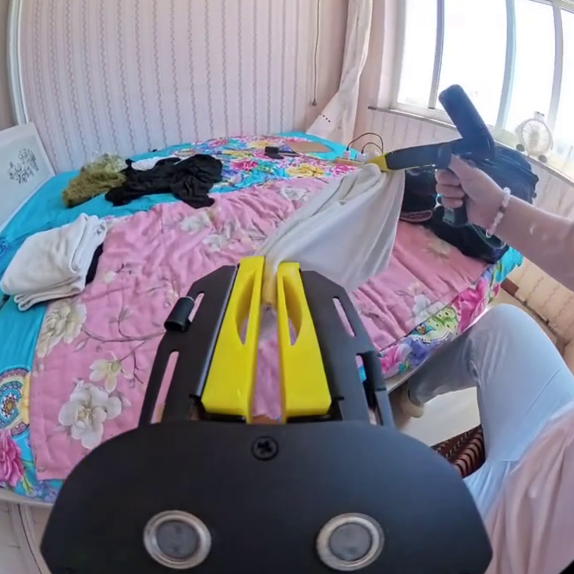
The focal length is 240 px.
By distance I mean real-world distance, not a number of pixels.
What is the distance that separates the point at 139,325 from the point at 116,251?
0.374m

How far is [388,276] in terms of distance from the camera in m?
0.709

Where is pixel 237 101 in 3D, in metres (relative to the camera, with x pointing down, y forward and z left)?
(-1.780, 1.885, 0.473)

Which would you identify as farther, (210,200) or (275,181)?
(275,181)

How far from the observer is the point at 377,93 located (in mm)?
1953

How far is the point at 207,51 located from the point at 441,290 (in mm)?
2491

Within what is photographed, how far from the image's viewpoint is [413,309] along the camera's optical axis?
2.076 feet

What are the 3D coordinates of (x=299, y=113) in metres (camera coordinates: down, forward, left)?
(-1.886, 2.238, -0.158)

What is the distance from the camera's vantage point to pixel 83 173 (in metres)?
1.113

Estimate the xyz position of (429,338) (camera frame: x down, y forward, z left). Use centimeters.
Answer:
(14.5, 58.6, -37.8)

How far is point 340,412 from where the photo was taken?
0.064 meters

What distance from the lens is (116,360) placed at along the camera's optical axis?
457mm

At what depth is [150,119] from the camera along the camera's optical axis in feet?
5.355

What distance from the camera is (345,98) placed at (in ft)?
6.795

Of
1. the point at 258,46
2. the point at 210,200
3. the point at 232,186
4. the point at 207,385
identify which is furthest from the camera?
the point at 258,46

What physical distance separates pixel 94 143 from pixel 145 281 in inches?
78.19

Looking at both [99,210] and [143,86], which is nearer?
[99,210]

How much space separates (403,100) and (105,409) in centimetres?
317.8

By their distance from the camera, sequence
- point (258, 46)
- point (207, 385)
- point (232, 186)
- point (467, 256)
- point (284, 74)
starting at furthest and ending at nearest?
point (284, 74) > point (258, 46) > point (232, 186) > point (467, 256) > point (207, 385)

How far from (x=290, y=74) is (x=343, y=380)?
2.836 m

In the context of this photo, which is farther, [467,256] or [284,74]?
[284,74]

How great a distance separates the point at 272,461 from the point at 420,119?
8.570 feet

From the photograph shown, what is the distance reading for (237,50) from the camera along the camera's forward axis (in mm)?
1515
